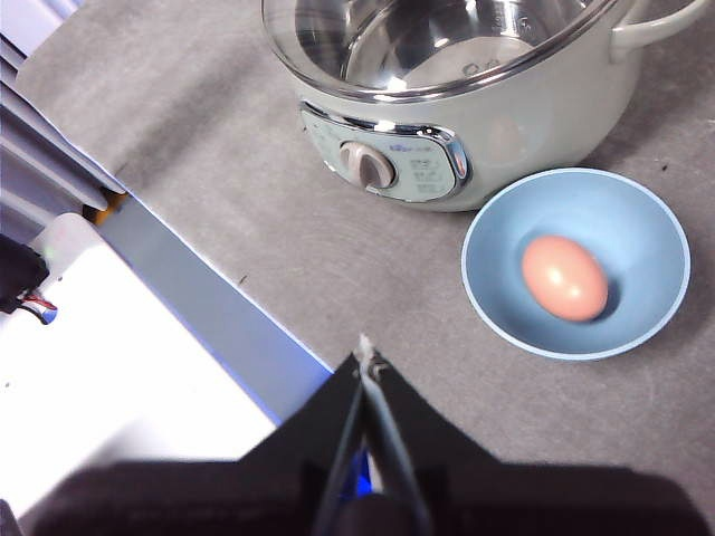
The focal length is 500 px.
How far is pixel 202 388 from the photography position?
39.6 centimetres

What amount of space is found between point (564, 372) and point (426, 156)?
6.27 inches

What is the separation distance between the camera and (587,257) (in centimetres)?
30.7

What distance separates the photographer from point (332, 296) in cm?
39.2

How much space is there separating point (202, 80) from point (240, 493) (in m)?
0.580

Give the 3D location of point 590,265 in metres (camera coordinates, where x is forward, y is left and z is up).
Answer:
(0.304, -0.135, 0.001)

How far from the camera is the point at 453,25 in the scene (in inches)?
17.26

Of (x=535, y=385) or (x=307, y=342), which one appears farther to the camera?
(x=307, y=342)

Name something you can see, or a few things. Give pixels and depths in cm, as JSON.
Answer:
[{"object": "smooth brown egg", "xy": [566, 277], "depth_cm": 30.4}]

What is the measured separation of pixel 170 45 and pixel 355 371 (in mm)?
619

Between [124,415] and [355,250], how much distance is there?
0.749 feet

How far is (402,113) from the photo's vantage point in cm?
28.4

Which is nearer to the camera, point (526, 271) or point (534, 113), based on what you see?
point (534, 113)

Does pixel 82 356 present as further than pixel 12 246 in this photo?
No

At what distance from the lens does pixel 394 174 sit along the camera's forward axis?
0.327 m

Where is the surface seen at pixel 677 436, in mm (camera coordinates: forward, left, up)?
(283, -174, -95)

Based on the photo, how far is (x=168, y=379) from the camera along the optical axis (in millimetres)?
409

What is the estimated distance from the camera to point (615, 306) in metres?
0.312
